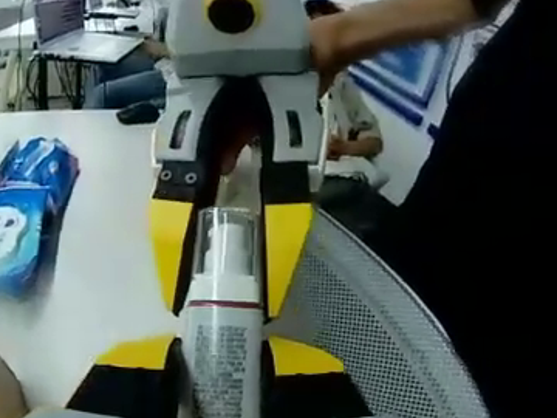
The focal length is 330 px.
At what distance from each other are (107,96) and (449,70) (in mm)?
1637

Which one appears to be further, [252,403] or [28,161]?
[28,161]

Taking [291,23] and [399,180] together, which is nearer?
[291,23]

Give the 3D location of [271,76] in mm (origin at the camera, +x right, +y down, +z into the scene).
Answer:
(-2, -74, 173)

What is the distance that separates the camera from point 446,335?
20.7cm

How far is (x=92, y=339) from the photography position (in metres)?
0.265

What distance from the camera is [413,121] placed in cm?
150.3

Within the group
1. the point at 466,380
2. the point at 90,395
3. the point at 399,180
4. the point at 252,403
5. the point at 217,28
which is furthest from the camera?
the point at 399,180

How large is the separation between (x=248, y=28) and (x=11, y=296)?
352 millimetres

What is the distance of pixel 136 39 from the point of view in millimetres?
912

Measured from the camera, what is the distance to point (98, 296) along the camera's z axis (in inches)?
12.07

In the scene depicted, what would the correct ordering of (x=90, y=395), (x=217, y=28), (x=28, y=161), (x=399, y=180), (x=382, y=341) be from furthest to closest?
(x=399, y=180) > (x=28, y=161) > (x=382, y=341) > (x=217, y=28) > (x=90, y=395)

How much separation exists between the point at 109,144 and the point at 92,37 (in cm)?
56.8

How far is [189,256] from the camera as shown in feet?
0.428

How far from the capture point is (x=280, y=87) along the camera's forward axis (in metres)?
0.170

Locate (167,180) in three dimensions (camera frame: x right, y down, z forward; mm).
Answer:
(-50, -13, 142)

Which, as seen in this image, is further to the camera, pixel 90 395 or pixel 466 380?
pixel 466 380

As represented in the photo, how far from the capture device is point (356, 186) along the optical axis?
0.983 metres

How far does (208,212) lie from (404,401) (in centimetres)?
20.9

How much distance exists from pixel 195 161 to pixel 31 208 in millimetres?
308

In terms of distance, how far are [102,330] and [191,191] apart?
234 mm

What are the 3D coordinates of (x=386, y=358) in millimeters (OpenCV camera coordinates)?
(88, 117, 229)

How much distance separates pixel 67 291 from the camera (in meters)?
0.295
